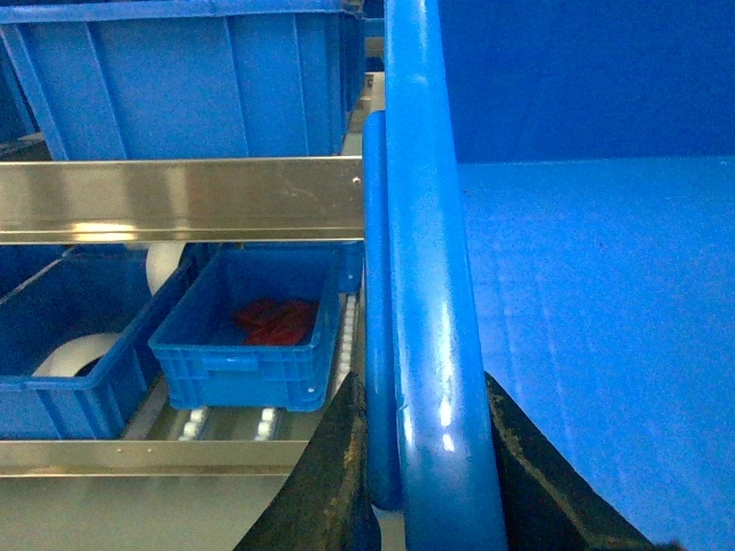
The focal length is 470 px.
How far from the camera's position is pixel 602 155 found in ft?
0.976

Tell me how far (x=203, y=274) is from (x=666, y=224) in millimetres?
960

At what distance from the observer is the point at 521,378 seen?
9.43 inches

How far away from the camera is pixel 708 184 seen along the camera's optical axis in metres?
0.291

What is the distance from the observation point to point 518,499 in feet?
0.249

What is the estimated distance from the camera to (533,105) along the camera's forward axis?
0.876 ft

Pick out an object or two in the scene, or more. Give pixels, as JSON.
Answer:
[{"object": "shelf", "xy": [172, 198]}]

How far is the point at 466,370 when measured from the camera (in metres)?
0.079

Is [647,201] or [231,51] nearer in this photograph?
[647,201]

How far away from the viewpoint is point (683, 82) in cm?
25.2

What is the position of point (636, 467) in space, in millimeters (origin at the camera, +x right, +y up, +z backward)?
(120, -85, -216)

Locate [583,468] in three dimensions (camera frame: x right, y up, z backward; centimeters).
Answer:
(11.6, -10.4, -26.1)

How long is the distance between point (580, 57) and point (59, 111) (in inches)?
20.41

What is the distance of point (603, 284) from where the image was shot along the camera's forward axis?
0.267m

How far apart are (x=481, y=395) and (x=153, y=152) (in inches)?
20.82

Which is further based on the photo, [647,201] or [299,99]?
[299,99]

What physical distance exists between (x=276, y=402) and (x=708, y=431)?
2.588 ft

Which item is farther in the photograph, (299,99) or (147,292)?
(147,292)
